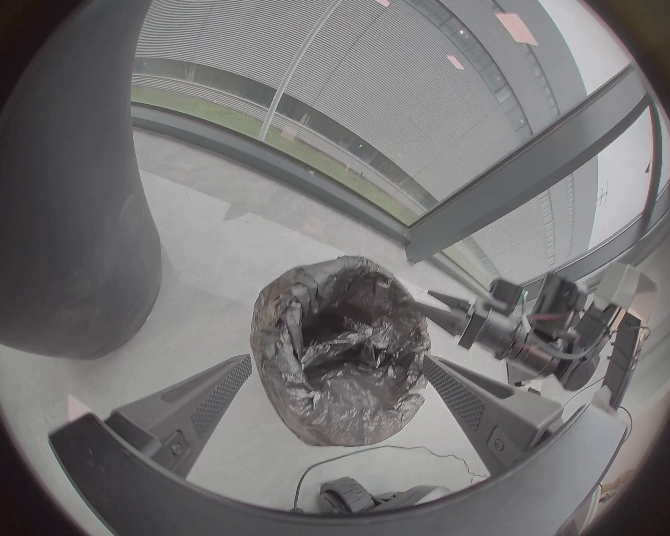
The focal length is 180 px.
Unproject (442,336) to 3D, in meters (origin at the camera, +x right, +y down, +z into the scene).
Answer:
(0.476, 0.296, 0.702)

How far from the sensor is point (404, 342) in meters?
0.26

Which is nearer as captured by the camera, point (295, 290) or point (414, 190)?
point (295, 290)

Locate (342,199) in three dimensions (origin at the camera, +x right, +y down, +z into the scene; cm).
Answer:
(2.7, -24.4, 60.2)

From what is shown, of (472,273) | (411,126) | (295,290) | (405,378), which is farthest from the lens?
(472,273)

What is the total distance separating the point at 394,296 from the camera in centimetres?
26.3

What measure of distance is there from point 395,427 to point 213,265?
42.0 centimetres

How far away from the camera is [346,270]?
8.80 inches

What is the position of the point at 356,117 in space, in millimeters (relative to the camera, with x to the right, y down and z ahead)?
(63, -455, 440)

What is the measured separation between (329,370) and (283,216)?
15.88 inches

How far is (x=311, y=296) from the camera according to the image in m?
0.18

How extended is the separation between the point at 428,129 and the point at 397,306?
0.56 meters

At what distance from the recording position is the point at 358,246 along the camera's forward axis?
61.1cm

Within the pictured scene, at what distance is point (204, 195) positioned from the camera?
37.3 cm

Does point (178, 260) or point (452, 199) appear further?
point (452, 199)

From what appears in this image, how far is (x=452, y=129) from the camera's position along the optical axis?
1.363ft

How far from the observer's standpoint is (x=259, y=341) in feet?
0.51

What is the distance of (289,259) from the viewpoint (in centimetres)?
44.7

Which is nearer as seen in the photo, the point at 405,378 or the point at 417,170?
the point at 405,378

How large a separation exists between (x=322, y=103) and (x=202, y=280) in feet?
1.84

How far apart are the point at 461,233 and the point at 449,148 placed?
30.4 cm

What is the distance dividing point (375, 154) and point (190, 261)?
0.62 m

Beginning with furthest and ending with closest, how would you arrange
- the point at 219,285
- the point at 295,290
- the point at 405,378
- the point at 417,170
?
the point at 417,170 → the point at 219,285 → the point at 405,378 → the point at 295,290
